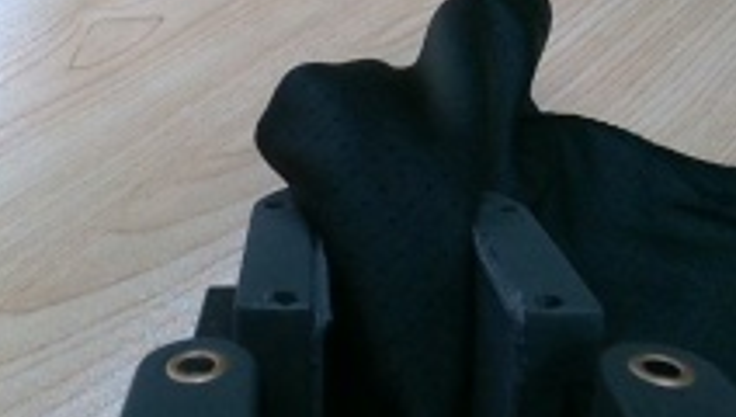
The cloth at pixel (418, 217) is at a depth of 10.3 cm.
Out of the point at (689, 46) and the point at (39, 317), the one further from the camera is the point at (689, 46).
The camera is separated from the point at (730, 5) by 24.7 cm.
Comparing how far the point at (449, 185) and the point at (359, 1) are from the camera, the nearer is the point at (449, 185).
